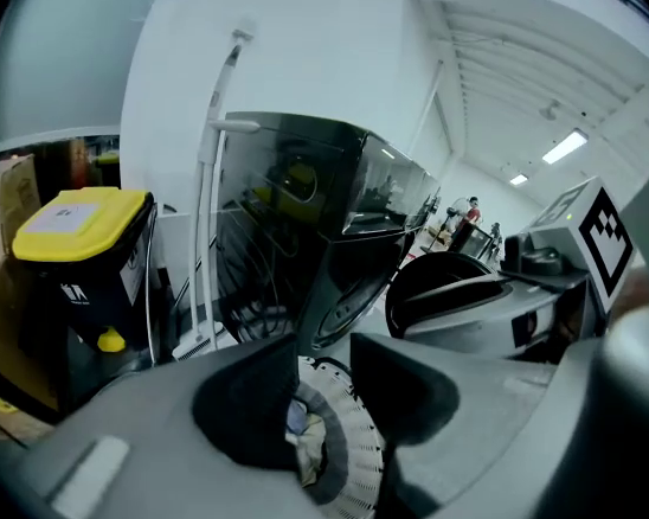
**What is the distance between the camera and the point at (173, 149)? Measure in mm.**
about 488 mm

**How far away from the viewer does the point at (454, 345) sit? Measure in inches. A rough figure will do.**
about 4 in

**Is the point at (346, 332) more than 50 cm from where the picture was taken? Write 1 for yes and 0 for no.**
1

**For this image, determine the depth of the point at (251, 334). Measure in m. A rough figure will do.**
about 0.52 m

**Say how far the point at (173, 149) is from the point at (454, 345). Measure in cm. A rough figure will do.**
about 90 cm

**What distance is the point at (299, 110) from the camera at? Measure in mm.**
about 734 mm

